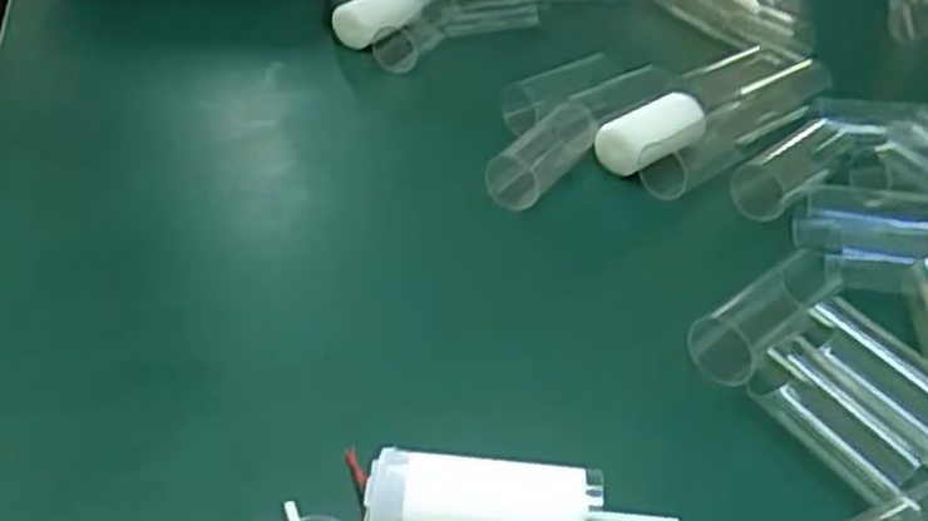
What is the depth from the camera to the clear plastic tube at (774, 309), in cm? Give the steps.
Edge pixels: (819, 252), (700, 373)
Real span across the line of sight ≈ 4.9 cm
Apparent span = √((819 - 700)² + (373 - 252)²) = 170 px
Focal length ≈ 990 px
Distance = focal length × real span / apparent span = 990 × 4.9 / 170 = 28.5 cm
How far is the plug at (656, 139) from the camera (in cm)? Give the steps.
Edge pixels: (598, 160), (702, 107)
Real span across the line of sight ≈ 4.3 cm
Apparent span = √((702 - 598)² + (160 - 107)²) = 117 px
Distance = focal length × real span / apparent span = 990 × 4.3 / 117 = 36.4 cm
